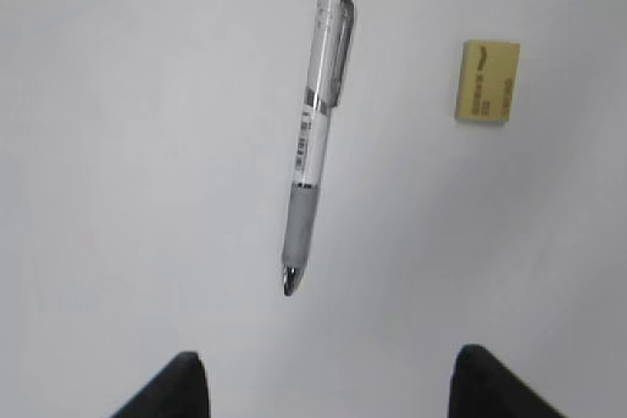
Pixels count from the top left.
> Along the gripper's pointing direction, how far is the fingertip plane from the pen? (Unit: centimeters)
15.5cm.
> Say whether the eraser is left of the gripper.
No.
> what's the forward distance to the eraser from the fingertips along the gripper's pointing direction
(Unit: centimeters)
15.2cm.
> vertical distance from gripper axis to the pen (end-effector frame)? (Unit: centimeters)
Up 6.3cm.
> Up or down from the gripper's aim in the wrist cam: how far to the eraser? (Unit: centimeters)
Up 4.9cm.
